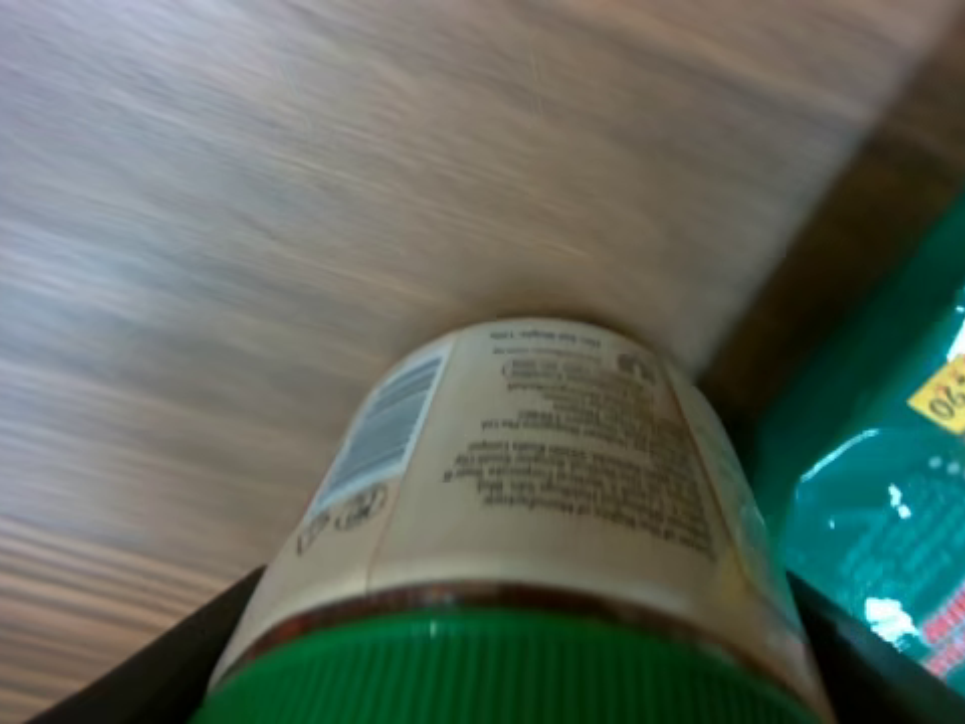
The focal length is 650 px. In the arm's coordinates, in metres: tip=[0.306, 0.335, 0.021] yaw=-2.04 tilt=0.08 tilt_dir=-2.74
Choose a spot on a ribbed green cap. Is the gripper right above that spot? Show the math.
Ribbed green cap: pixel (429, 666)
Where the gripper would land: (513, 466)
Offset right in the image ≈ -0.010 m
Offset up in the image ≈ 0.029 m (measured in the arm's xy plane; from this camera angle, the point appears below the landing spot)
Image right, in the arm's axes = (cos(yaw), sin(yaw)) = (cos(-2.04), sin(-2.04)) = (-0.452, -0.892)
Image up, in the arm's axes = (-sin(yaw), cos(yaw)) = (0.892, -0.452)
Move = offset right · image right + offset up · image up = -0.010 · (-0.452, -0.892) + 0.029 · (0.892, -0.452) = (0.030, -0.004) m
Target = tip + move = (0.306, 0.335) + (0.030, -0.004) = (0.336, 0.331) m
Distance to move = √(0.030² + (-0.004)²) = 0.030 m
Lined up (within 0.02 m)? 0.030 ≥ 0.02, so no
